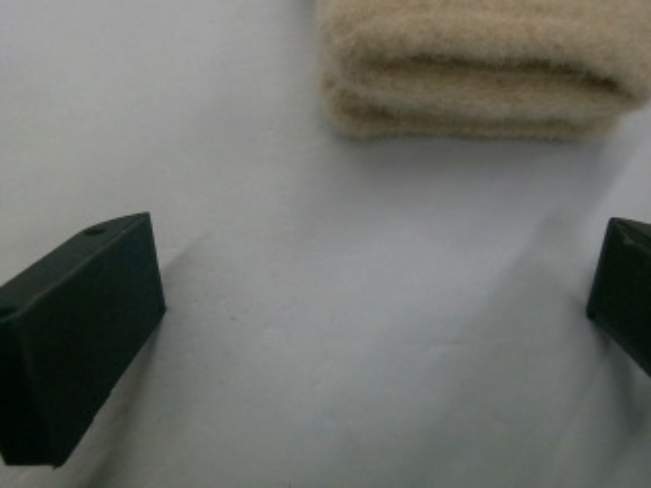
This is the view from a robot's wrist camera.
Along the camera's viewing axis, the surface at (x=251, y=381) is 3.6 inches out.
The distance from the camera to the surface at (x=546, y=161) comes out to 4.4 inches.
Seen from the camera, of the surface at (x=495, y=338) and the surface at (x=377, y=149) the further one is the surface at (x=377, y=149).
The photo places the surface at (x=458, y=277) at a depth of 3.9 inches.
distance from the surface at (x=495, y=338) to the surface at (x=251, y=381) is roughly 2.1 inches
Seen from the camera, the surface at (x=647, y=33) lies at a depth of 3.2 inches.
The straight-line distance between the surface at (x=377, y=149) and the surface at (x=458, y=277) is 1.5 inches.
